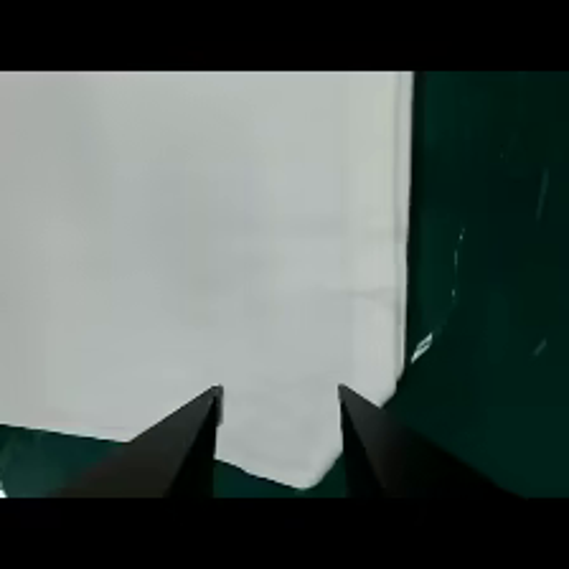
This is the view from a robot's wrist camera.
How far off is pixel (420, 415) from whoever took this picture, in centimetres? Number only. 31.5
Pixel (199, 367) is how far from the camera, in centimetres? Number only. 34.7
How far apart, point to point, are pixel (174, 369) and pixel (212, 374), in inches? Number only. 1.0
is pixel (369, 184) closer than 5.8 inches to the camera no
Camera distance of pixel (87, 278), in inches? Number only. 13.7
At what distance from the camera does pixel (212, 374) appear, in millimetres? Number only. 346
